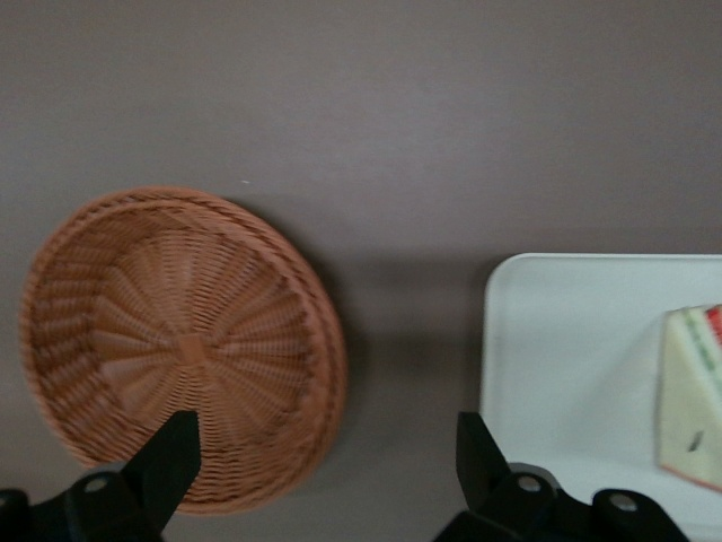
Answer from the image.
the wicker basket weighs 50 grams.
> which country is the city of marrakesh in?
marrakesh is in morocco.
> Using depth, how far is the surface at 359,352 from the surface at 467,480? I need it in millimeters.
Roughly 274 mm
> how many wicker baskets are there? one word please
one
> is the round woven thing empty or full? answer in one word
empty
> Let me check the distance from the surface at 659,469 to the tray at 564,384. I need it in millimeters.
Roughly 114 mm
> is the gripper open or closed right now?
it's open
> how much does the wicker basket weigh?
the wicker basket weighs 50 grams.
